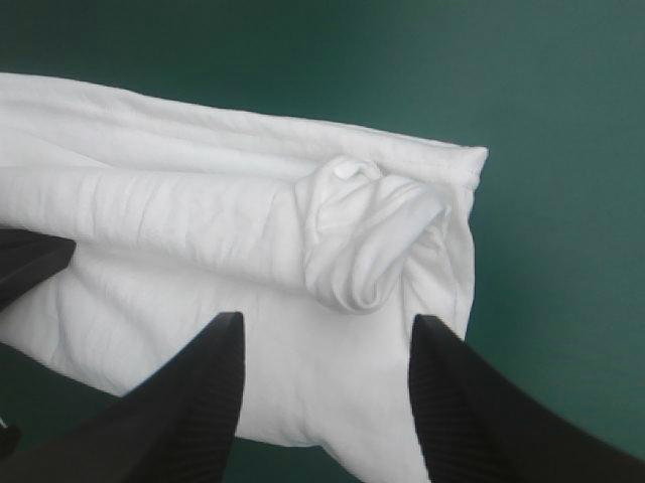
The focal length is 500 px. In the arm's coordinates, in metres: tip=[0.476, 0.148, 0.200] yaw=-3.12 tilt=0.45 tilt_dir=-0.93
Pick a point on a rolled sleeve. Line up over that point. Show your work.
Rolled sleeve: at (369, 247)
Going straight down, the gripper lands at: (364, 312)
Error right in the image ≈ 0.000 m
Error up in the image ≈ 0.022 m
Image right, in the arm's axes = (cos(yaw), sin(yaw)) = (cos(-3.12), sin(-3.12)) = (-1.000, -0.022)
Image up, in the arm's axes = (-sin(yaw), cos(yaw)) = (0.022, -1.000)
Move = error right × image right + error up × image up = 0.000 × (-1.000, -0.022) + 0.022 × (0.022, -1.000) = (0.000, -0.022) m
Target = tip + move = (0.476, 0.148) + (0.000, -0.022) = (0.476, 0.126) m
Length of the move = √(0.000² + (-0.022)²) = 0.022 m
Lined up already (within 0.02 m)? 0.022 ≥ 0.02, so no
